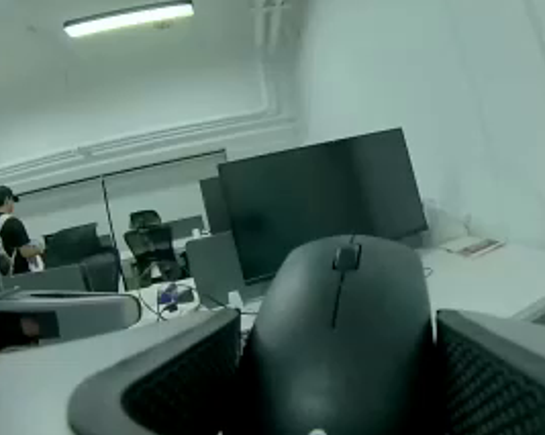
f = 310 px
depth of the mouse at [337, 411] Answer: approx. 8.2 centimeters
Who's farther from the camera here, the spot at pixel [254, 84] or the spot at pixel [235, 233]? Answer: the spot at pixel [254, 84]
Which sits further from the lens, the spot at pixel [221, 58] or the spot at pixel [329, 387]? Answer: the spot at pixel [221, 58]
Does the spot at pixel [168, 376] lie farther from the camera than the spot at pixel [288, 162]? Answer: no
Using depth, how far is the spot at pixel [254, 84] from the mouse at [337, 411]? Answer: approx. 364.4 centimeters
